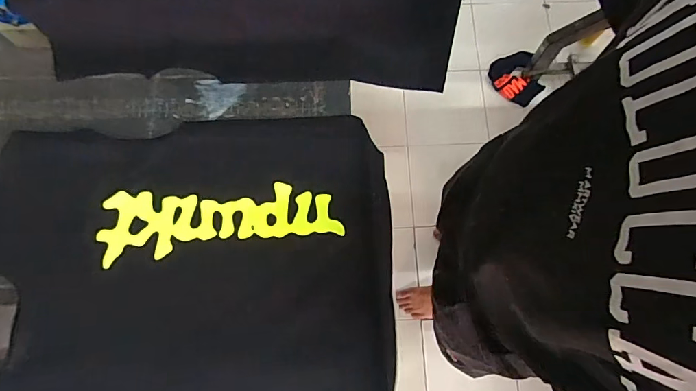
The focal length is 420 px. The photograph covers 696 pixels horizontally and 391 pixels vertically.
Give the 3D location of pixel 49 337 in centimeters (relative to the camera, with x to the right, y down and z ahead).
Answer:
(-39.4, 18.7, 57.7)

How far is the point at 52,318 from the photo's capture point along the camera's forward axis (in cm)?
58.6

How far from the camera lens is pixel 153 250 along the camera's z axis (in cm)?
59.9

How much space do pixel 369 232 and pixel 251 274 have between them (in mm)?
177

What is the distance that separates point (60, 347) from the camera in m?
0.570

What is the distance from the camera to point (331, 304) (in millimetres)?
609

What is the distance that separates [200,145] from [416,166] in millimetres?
1013

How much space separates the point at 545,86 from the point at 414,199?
0.710 m

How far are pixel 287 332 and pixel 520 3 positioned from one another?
5.584ft

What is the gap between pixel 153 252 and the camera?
59.9cm

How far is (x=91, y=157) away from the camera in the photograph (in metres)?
0.633

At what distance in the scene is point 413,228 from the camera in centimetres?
150.7

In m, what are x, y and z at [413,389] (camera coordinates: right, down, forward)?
(0.216, 0.639, 1.403)

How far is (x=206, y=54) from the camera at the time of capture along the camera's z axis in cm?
72.0

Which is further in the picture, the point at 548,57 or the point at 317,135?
the point at 548,57

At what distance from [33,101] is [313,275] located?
0.526 metres

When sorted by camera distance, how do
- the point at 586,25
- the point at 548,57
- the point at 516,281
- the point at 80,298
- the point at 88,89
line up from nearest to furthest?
1. the point at 516,281
2. the point at 80,298
3. the point at 88,89
4. the point at 586,25
5. the point at 548,57

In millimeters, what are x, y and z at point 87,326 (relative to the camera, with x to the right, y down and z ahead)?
(-344, 172, 575)

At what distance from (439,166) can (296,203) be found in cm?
100.6

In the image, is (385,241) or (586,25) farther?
(586,25)

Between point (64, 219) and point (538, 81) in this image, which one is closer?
point (64, 219)

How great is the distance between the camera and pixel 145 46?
698 mm

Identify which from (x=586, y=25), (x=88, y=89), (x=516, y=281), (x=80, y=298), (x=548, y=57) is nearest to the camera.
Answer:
(x=516, y=281)
